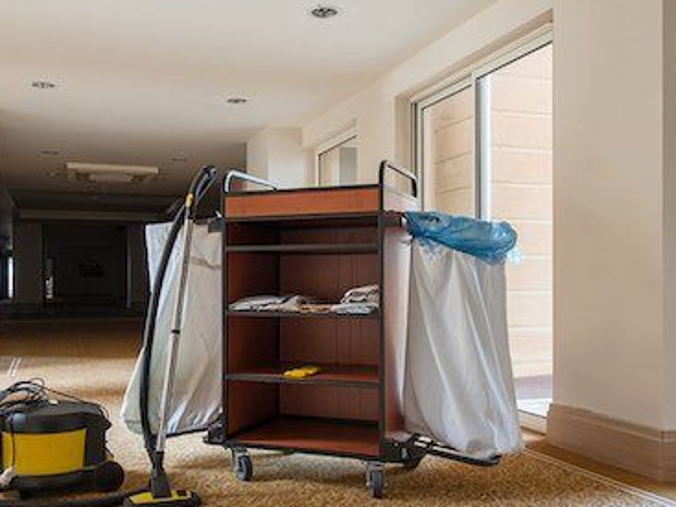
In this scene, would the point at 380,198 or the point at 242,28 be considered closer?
the point at 380,198

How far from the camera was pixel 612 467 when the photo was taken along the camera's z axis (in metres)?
3.20

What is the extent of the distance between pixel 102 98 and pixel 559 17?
4097mm

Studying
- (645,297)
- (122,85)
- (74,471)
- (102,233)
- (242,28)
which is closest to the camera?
(74,471)

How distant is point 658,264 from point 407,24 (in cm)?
235

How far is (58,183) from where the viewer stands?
479 inches

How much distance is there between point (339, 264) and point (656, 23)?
1709mm

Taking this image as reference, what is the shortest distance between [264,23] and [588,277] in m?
2.52

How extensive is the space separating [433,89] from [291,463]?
3127mm

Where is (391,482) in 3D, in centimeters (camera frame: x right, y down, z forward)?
(22, 96, 293)

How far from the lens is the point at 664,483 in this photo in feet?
9.60

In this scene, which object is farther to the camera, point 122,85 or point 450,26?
point 122,85

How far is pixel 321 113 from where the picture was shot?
705 centimetres

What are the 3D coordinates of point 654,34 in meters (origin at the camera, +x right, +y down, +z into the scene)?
(1.35, -0.93, 3.14)

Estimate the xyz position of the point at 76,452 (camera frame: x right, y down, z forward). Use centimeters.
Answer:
(-100, 76, 260)

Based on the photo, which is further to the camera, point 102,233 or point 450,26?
point 102,233

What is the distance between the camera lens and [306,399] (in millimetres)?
3389

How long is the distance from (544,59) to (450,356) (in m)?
2.38

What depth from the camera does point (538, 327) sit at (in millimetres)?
4684

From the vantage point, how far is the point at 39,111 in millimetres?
6684

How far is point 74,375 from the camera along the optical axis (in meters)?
6.03

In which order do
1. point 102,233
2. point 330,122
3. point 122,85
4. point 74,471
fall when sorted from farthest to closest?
point 102,233 > point 330,122 > point 122,85 > point 74,471

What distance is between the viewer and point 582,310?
3502 mm
